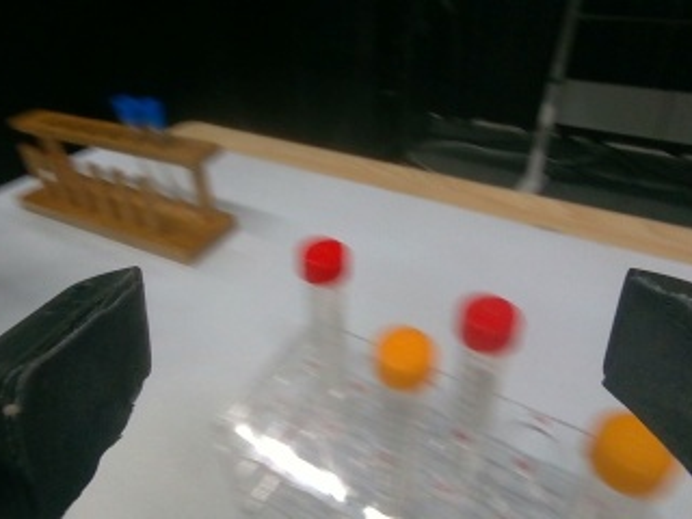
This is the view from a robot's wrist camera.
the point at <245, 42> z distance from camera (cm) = 151
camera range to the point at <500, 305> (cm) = 17
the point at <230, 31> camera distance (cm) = 148
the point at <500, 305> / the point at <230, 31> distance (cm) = 157
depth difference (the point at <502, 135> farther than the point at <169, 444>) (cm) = 186
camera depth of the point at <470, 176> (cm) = 182
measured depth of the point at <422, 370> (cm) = 15
